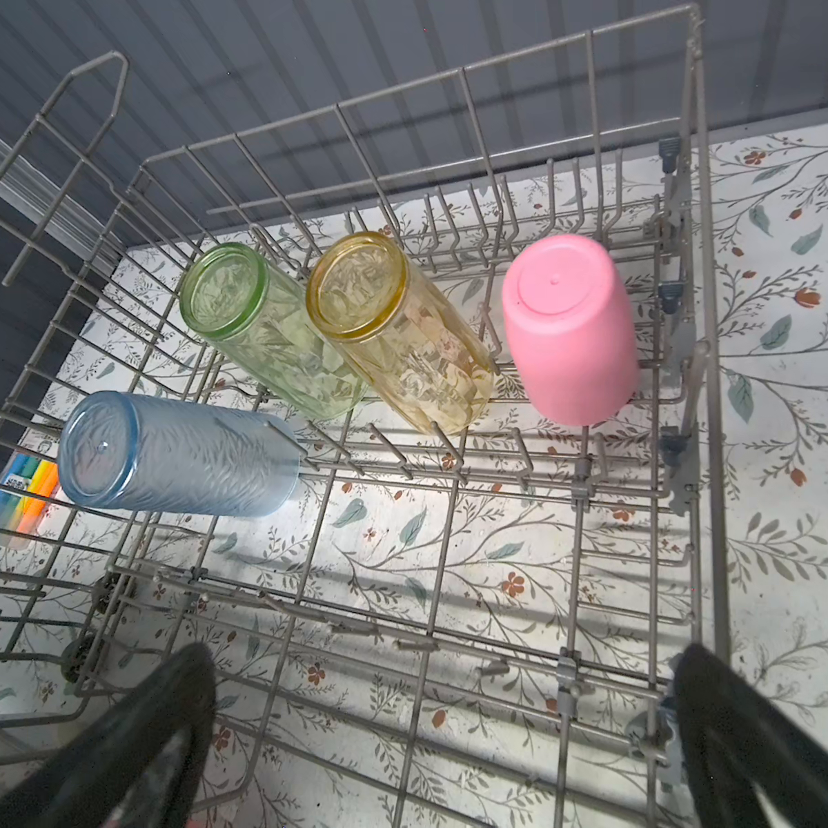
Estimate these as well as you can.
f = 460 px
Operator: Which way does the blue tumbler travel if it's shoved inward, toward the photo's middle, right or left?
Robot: Right
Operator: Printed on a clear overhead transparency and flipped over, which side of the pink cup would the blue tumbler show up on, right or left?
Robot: Right
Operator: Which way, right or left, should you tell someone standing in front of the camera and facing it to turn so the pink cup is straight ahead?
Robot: Left
